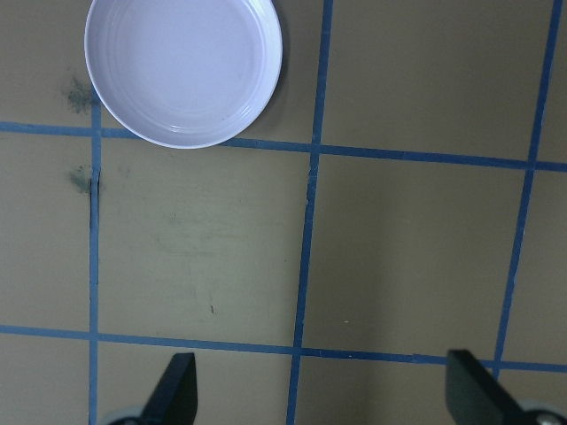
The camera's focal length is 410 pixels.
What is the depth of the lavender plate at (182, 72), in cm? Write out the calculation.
Real size ≈ 19.2 cm
Opposite edges: (89, 74), (279, 74)
Size in pixels = 279 − 89 = 190 px
Depth = focal length × real size ÷ size in pixels = 410 × 19.2 ÷ 190 = 41.4 cm
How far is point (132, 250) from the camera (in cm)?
46.6
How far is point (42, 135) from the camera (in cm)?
44.7
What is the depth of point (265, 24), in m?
0.418
